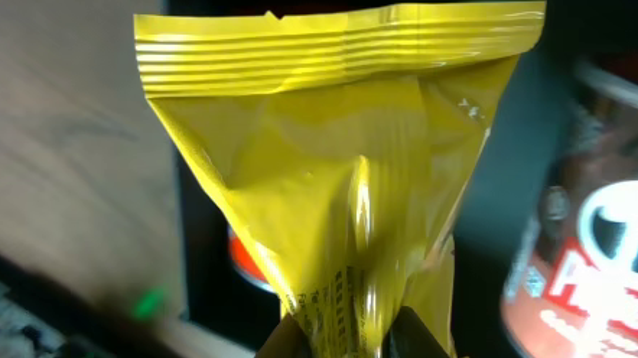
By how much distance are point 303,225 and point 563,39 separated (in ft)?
0.469

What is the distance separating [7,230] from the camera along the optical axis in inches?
16.33

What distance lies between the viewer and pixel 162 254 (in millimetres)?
335

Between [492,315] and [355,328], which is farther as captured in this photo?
[492,315]

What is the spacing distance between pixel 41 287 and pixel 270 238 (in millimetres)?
437

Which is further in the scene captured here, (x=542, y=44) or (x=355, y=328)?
(x=542, y=44)

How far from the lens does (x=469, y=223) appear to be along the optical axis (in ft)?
0.716

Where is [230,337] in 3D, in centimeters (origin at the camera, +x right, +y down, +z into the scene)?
(-3.8, 6.8, 20.6)

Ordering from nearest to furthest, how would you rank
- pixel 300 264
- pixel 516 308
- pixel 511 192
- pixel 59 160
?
1. pixel 300 264
2. pixel 516 308
3. pixel 511 192
4. pixel 59 160

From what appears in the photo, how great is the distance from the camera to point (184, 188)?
0.603ft

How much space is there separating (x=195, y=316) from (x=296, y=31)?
0.164m

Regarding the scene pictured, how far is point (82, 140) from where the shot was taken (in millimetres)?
316

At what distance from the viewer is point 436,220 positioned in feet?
0.264

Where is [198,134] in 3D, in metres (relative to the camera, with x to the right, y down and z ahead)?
(-0.020, -0.007, 0.079)

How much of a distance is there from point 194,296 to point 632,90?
0.584 ft

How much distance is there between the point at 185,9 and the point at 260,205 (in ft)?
0.311

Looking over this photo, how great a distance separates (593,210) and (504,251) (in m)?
0.091

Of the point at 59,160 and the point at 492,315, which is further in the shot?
the point at 59,160

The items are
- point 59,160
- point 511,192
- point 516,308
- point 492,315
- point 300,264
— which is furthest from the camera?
point 59,160

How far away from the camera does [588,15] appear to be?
16.0 centimetres

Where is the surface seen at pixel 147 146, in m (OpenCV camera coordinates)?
(-0.104, -0.020, 0.293)

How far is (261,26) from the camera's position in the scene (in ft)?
0.247

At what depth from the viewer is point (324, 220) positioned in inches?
3.02
